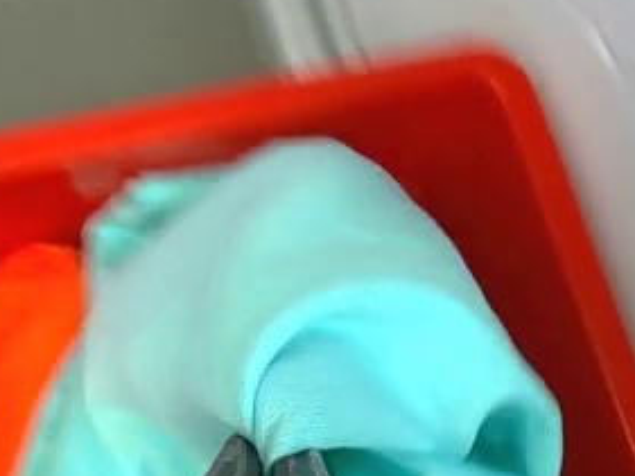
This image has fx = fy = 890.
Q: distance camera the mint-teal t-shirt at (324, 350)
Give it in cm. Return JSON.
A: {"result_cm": 14.9}
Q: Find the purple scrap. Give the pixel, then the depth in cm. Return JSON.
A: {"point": null, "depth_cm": null}
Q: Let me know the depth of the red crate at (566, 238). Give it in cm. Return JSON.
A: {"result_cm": 29.3}
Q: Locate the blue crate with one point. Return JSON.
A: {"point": null}
